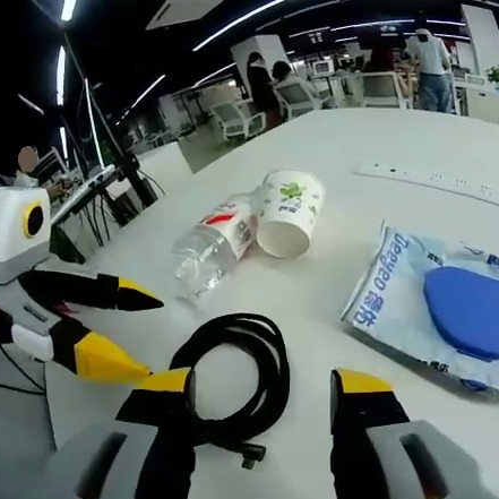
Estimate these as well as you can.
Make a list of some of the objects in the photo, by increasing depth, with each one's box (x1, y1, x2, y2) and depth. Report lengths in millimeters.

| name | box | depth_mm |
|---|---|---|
| coiled black cable | [170, 313, 290, 468] | 187 |
| white paper cup | [257, 170, 325, 258] | 221 |
| clear plastic bottle | [173, 195, 255, 301] | 230 |
| office chair | [359, 71, 412, 109] | 1576 |
| office chair | [275, 81, 327, 120] | 2227 |
| computer monitor | [312, 59, 334, 76] | 2358 |
| office chair | [210, 101, 266, 141] | 2673 |

